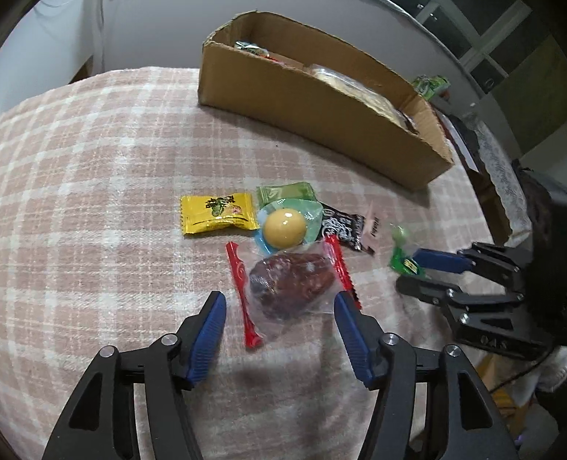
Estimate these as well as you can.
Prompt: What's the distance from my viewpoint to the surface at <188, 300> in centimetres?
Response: 11

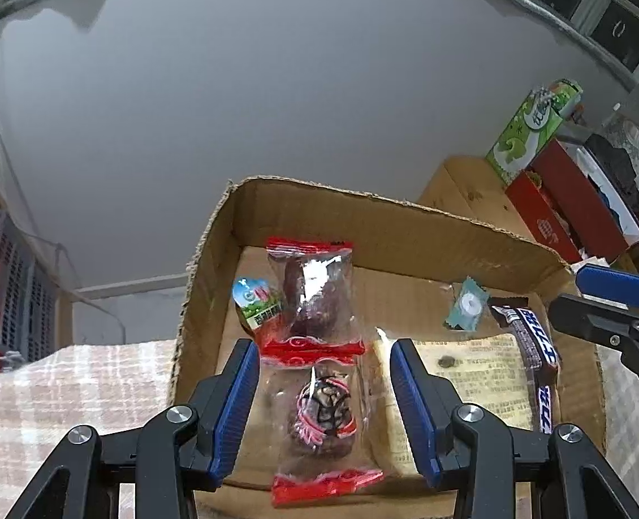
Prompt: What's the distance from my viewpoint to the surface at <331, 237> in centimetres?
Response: 22

